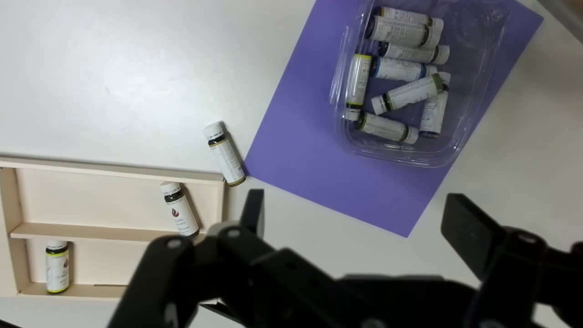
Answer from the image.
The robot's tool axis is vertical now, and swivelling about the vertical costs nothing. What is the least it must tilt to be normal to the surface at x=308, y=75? 0°
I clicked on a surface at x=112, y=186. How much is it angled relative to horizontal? 1°
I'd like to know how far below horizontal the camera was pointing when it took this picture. 72°
